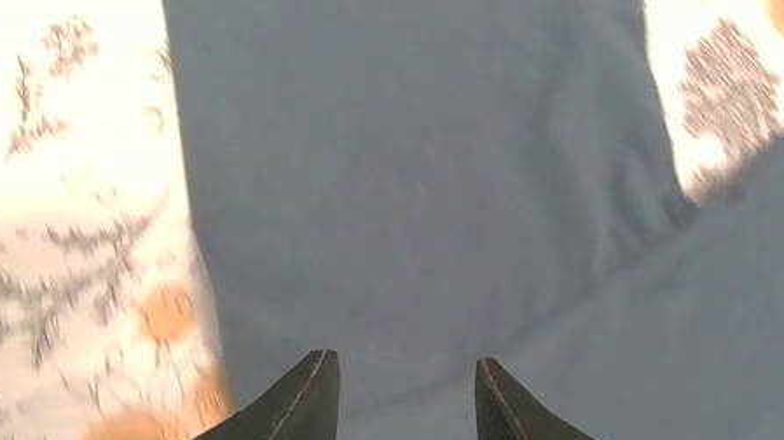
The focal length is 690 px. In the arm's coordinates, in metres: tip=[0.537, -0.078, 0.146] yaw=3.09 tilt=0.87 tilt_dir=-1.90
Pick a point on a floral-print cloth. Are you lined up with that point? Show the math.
Floral-print cloth: at (39, 332)
Spot straight below the gripper: (305, 316)
Offset right in the image ≈ -0.094 m
Offset up in the image ≈ -0.003 m
Image right, in the arm's axes = (cos(yaw), sin(yaw)) = (cos(3.09), sin(3.09)) = (-0.999, 0.052)
Image up, in the arm's axes = (-sin(yaw), cos(yaw)) = (-0.052, -0.999)
Move = offset right * image right + offset up * image up = -0.094 * (-0.999, 0.052) + (-0.003) * (-0.052, -0.999) = (0.094, -0.002) m
New position = tip + move = (0.537, -0.078) + (0.094, -0.002) = (0.631, -0.080) m
Length of the move = sqrt(0.094^2 + (-0.002)^2) = 0.094 m
Lined up (within 0.02 m)? 0.094 >= 0.02, so no
